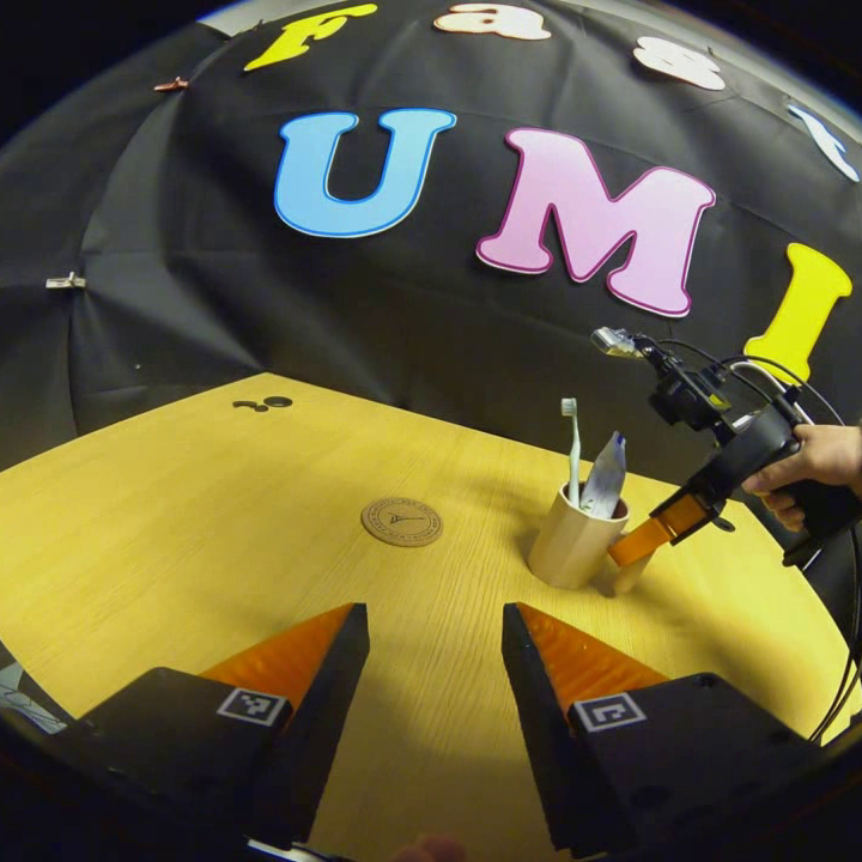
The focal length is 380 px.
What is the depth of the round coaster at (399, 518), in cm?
42.2
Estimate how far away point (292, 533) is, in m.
0.353
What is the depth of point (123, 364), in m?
0.607
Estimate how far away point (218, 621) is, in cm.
22.5
